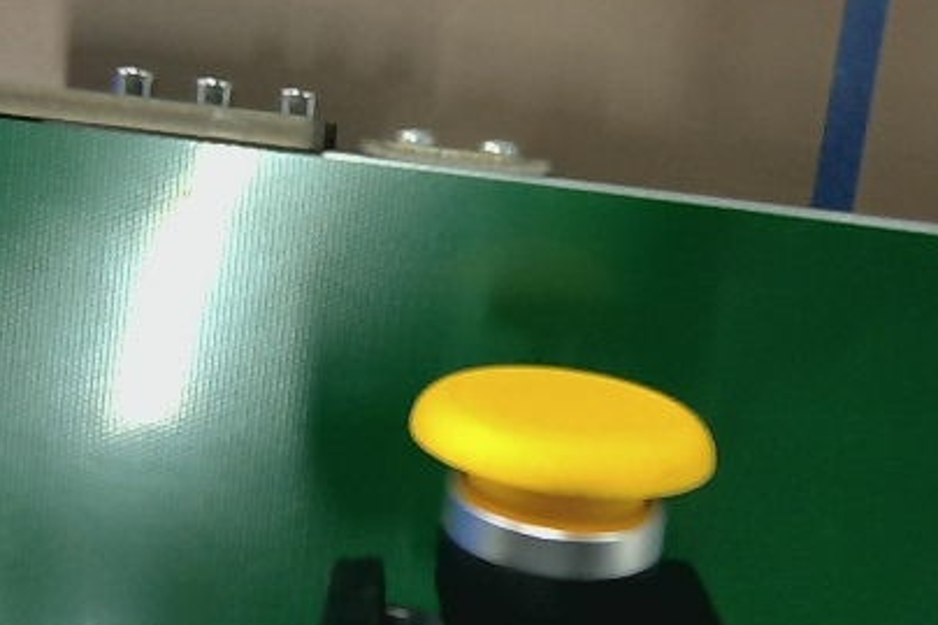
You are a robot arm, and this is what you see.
By my estimate, the yellow button is 13.7 centimeters from the camera.
Edge to edge, the yellow button spans 4.1 centimeters.
